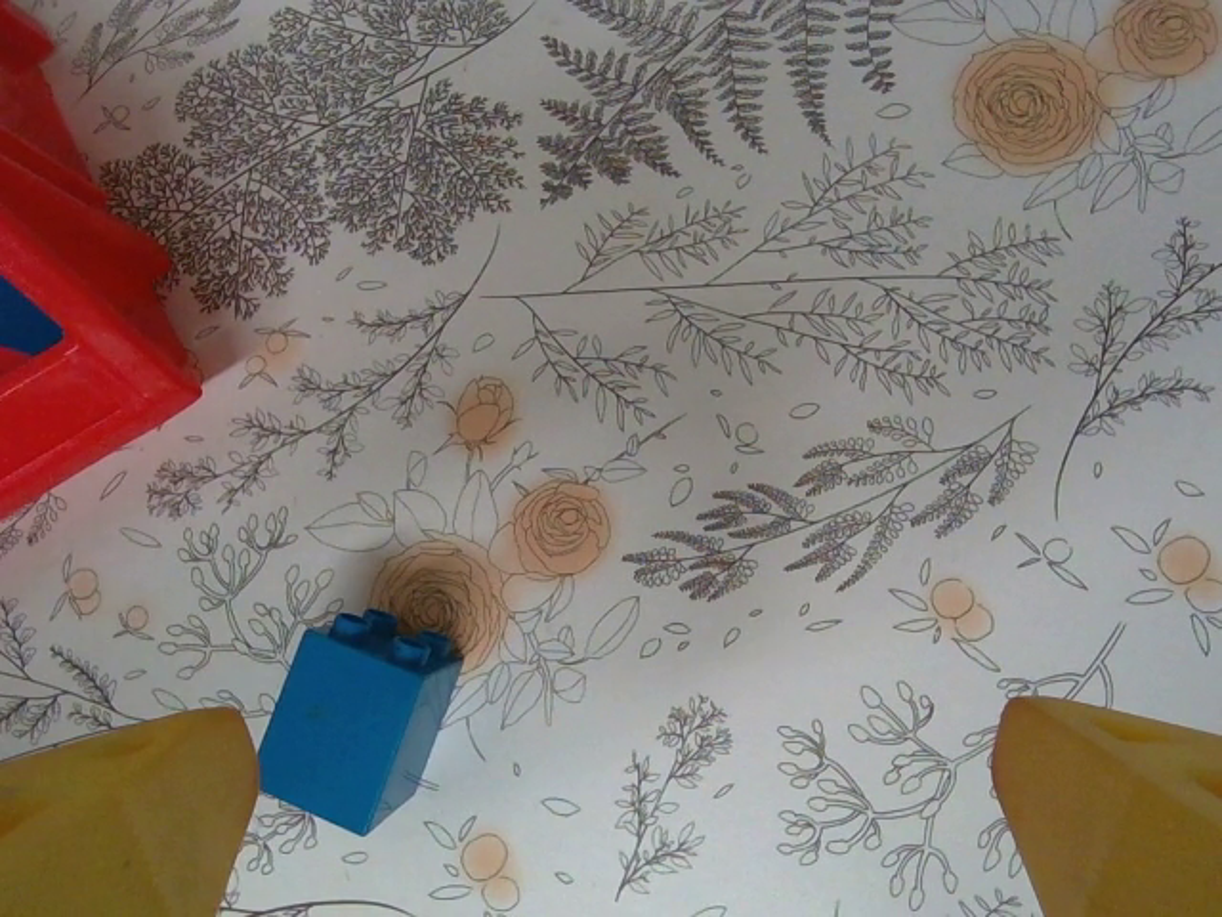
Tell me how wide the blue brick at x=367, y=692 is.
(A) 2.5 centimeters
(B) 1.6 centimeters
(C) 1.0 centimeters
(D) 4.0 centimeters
D
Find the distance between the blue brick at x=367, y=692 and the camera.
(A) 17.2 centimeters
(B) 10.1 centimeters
A
